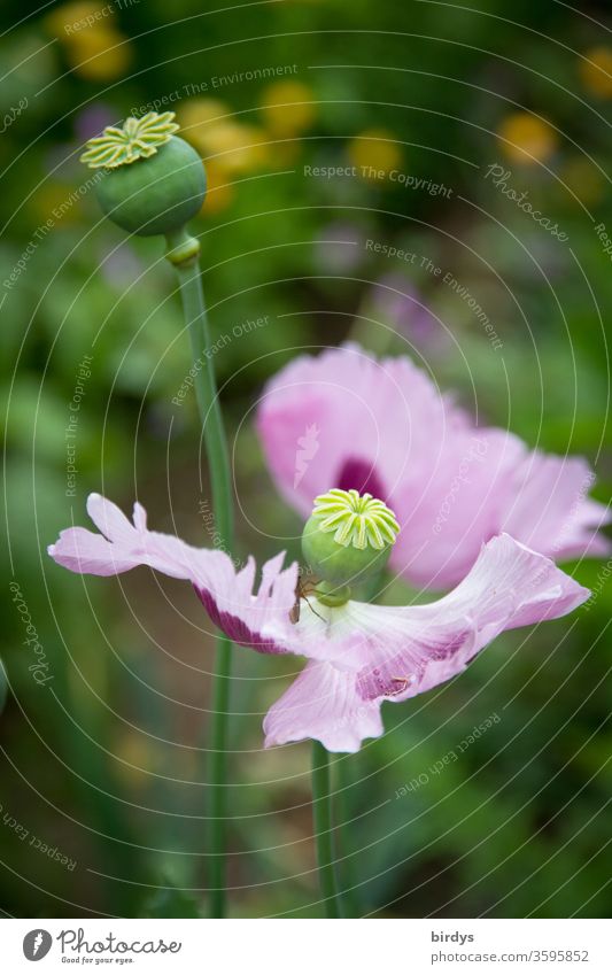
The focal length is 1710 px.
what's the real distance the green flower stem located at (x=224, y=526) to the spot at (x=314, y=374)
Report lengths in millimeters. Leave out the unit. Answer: 74
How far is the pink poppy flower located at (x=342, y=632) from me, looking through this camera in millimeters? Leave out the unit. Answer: 351
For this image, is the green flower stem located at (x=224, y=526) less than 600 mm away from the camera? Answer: yes
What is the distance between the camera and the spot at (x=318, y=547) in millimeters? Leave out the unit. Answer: 339
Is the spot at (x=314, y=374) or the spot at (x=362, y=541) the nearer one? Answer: spot at (x=362, y=541)
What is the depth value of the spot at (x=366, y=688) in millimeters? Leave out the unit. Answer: 334
